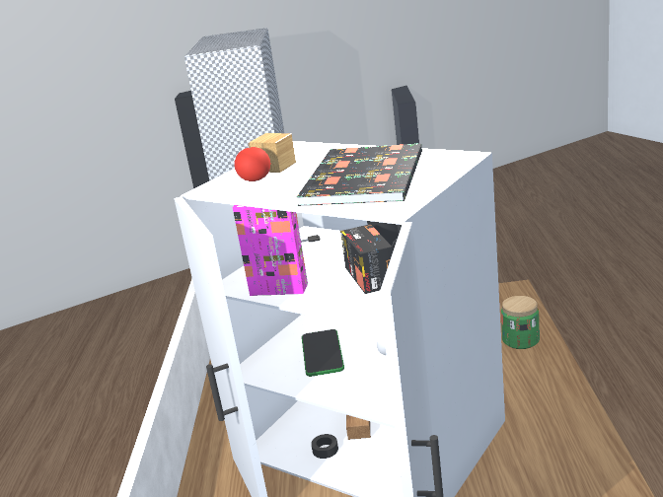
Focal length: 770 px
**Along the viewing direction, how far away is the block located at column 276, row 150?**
1.36 metres

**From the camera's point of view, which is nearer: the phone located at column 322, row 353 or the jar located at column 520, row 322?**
the phone

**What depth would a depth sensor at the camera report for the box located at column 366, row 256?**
1.28 metres

